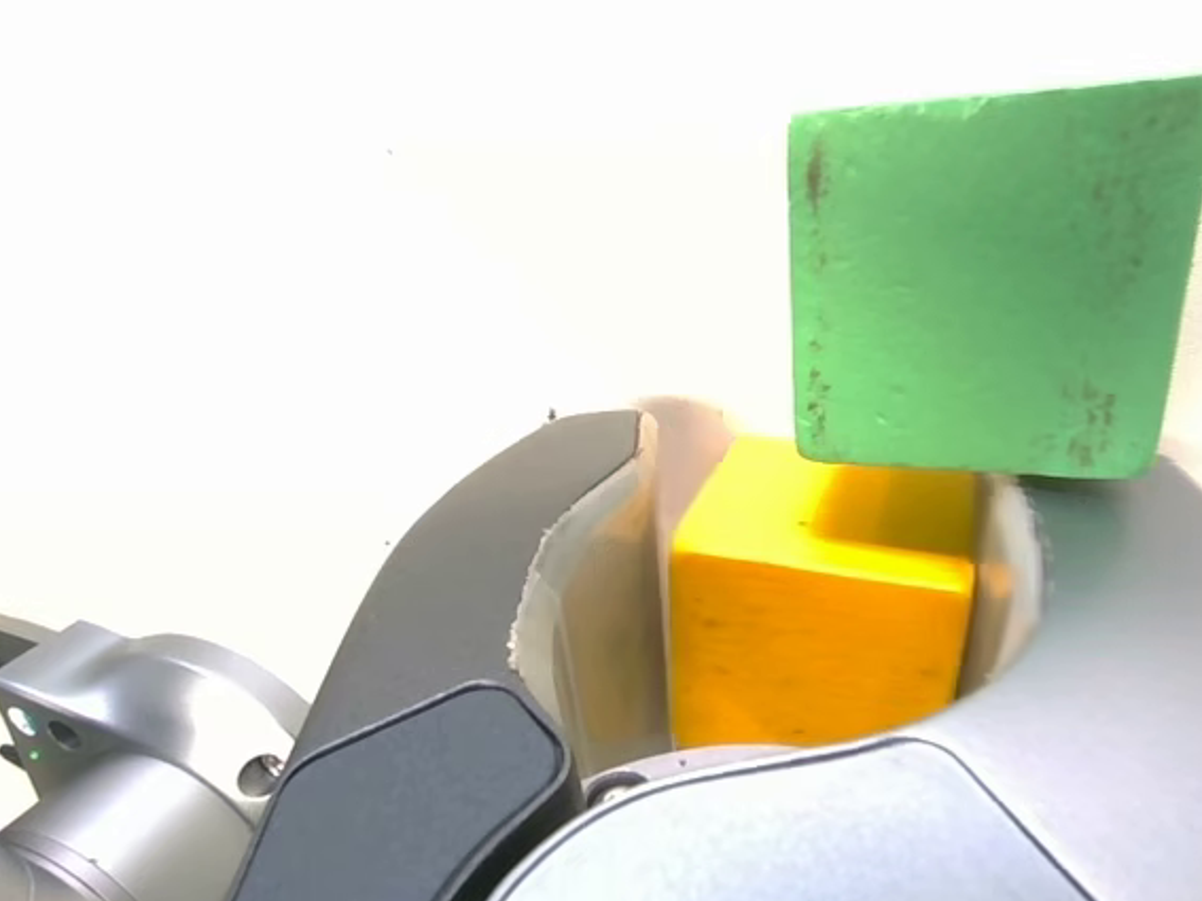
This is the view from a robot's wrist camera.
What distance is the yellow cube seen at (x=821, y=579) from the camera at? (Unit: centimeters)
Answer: The camera is 10.5 cm from the yellow cube seen at (x=821, y=579).
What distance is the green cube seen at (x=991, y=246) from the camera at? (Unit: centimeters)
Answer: The camera is 8.3 cm from the green cube seen at (x=991, y=246).
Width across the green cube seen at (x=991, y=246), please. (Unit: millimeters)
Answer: 38 mm, roughly.
